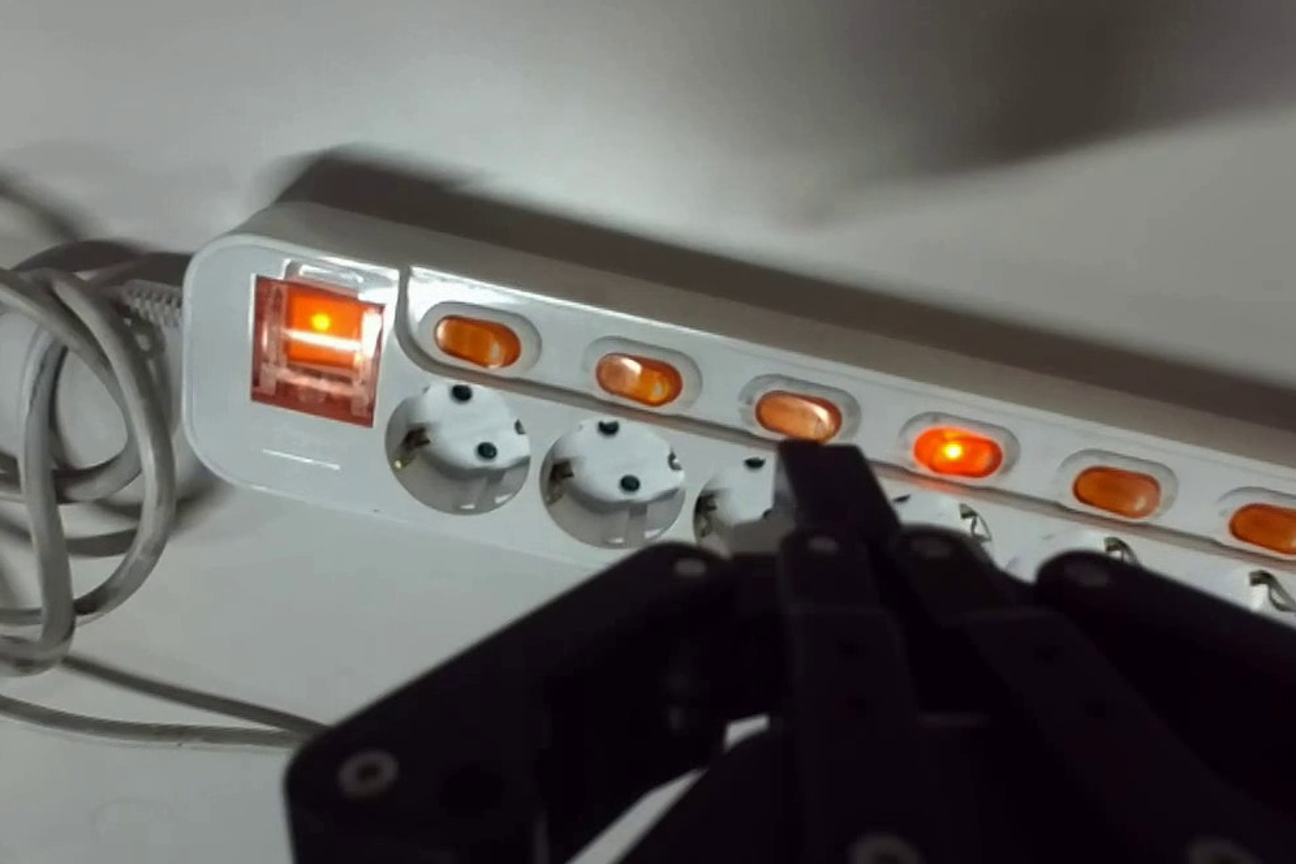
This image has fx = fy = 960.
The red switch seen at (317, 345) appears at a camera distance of 24.5 cm.
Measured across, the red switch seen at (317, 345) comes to 3.2 cm.
